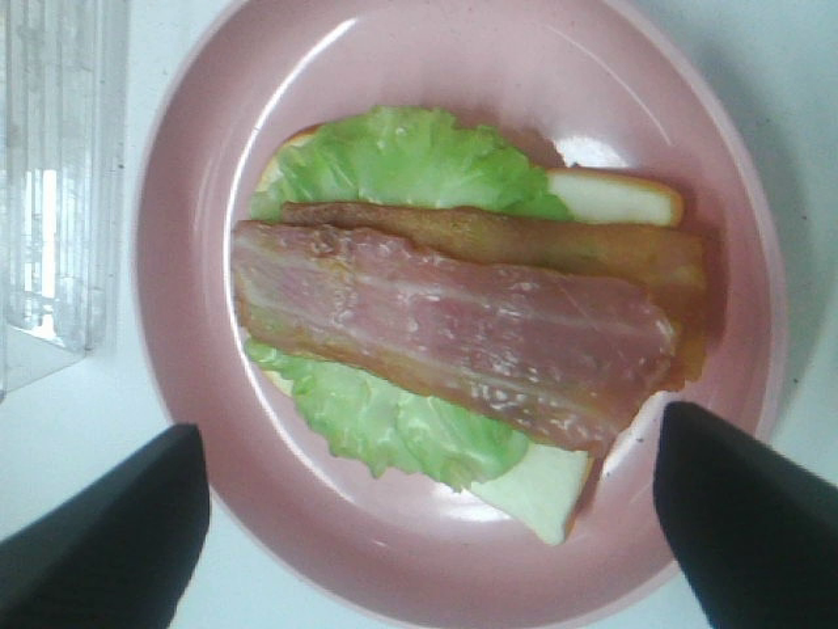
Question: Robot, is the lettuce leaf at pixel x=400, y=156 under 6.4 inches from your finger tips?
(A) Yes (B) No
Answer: A

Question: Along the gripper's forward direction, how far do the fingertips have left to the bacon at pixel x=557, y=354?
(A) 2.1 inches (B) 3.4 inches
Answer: A

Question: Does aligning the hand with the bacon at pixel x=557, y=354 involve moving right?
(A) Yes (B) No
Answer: A

